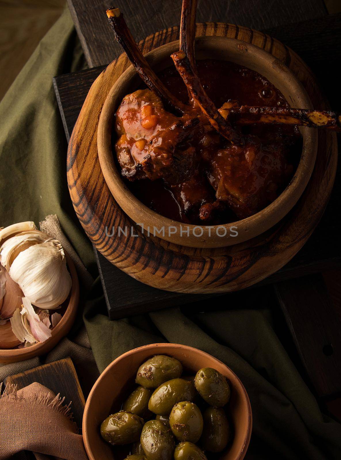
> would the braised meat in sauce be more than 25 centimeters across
Nope.
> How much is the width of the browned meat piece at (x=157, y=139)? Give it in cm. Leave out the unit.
5.5
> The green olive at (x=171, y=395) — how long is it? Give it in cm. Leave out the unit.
3.4
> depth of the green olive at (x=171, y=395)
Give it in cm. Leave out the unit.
42.5
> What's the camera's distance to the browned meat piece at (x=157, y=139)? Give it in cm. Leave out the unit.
36.5
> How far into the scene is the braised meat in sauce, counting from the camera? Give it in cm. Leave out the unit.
37.7
